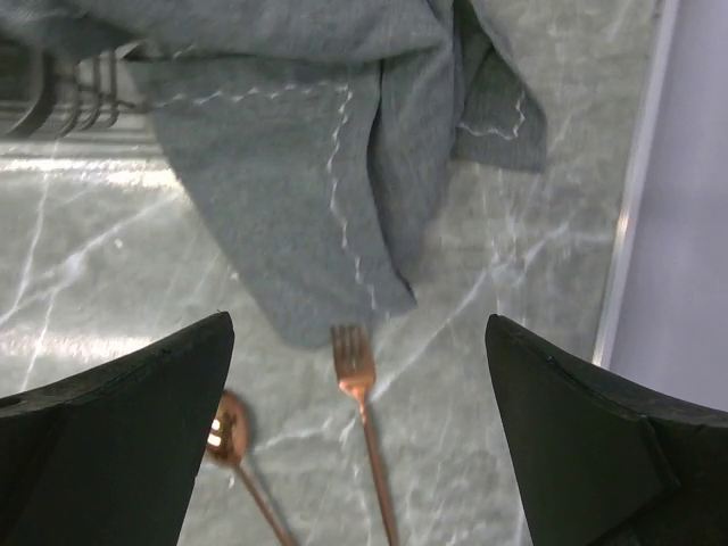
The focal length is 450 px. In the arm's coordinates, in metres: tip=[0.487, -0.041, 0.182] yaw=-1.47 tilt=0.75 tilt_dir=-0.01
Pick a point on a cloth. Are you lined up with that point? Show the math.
Cloth: at (312, 118)
Where the gripper would land, going straight down: (345, 275)
Offset right in the picture ≈ -0.018 m
Offset up in the picture ≈ 0.090 m
Picture right, in the arm's axes = (cos(yaw), sin(yaw)) = (cos(-1.47), sin(-1.47)) = (0.101, -0.995)
Picture up, in the arm's axes = (-sin(yaw), cos(yaw)) = (0.995, 0.101)
Move = offset right * picture right + offset up * picture up = -0.018 * (0.101, -0.995) + 0.090 * (0.995, 0.101) = (0.088, 0.027) m
Goal = tip + move = (0.487, -0.041) + (0.088, 0.027) = (0.575, -0.014) m
Length of the move = sqrt(0.088^2 + 0.027^2) = 0.092 m
Lined up (within 0.02 m)? 0.092 >= 0.02, so no
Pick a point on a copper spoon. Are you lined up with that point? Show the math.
Copper spoon: at (225, 448)
Where the gripper would land, going straight down: (345, 275)
Offset right in the picture ≈ -0.085 m
Offset up in the picture ≈ -0.127 m
Picture right, in the arm's axes = (cos(yaw), sin(yaw)) = (cos(-1.47), sin(-1.47)) = (0.101, -0.995)
Picture up, in the arm's axes = (-sin(yaw), cos(yaw)) = (0.995, 0.101)
Move = offset right * picture right + offset up * picture up = -0.085 * (0.101, -0.995) + (-0.127) * (0.995, 0.101) = (-0.135, 0.072) m
Goal = tip + move = (0.487, -0.041) + (-0.135, 0.072) = (0.352, 0.031) m
Length of the move = sqrt((-0.135)^2 + 0.072^2) = 0.153 m
Lined up (within 0.02 m)? 0.153 >= 0.02, so no
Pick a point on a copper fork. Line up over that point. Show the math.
Copper fork: at (353, 353)
Where the gripper would land, going straight down: (345, 275)
Offset right in the picture ≈ 0.006 m
Offset up in the picture ≈ -0.061 m
Picture right, in the arm's axes = (cos(yaw), sin(yaw)) = (cos(-1.47), sin(-1.47)) = (0.101, -0.995)
Picture up, in the arm's axes = (-sin(yaw), cos(yaw)) = (0.995, 0.101)
Move = offset right * picture right + offset up * picture up = 0.006 * (0.101, -0.995) + (-0.061) * (0.995, 0.101) = (-0.060, -0.012) m
Goal = tip + move = (0.487, -0.041) + (-0.060, -0.012) = (0.427, -0.053) m
Length of the move = sqrt((-0.060)^2 + (-0.012)^2) = 0.061 m
Lined up before the move (within 0.02 m)? 0.061 >= 0.02, so no
